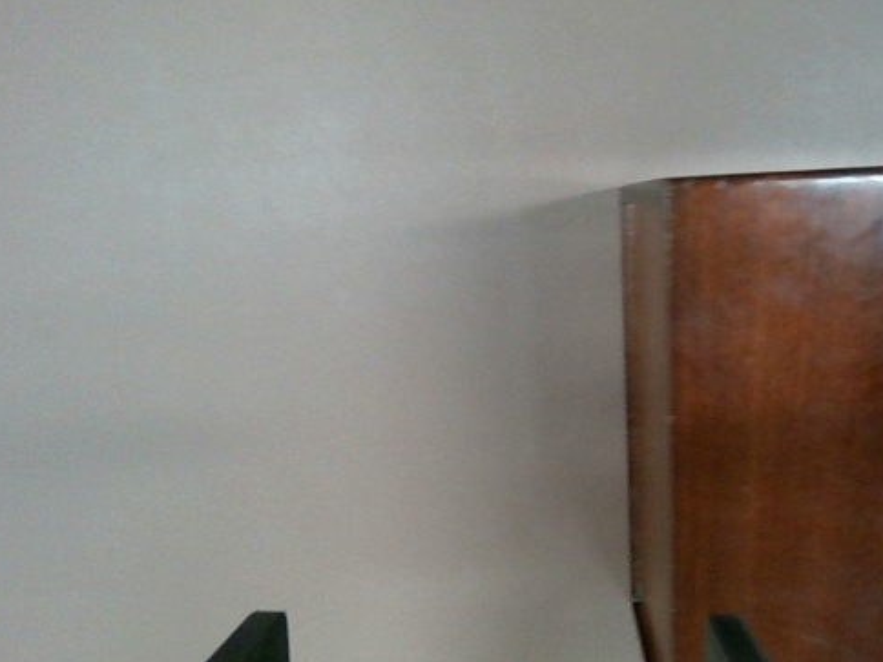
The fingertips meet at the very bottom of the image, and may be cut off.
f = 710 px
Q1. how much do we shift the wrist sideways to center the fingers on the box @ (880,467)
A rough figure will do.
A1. right: 7 inches

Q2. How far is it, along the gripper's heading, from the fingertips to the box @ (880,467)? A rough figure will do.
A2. 7 inches

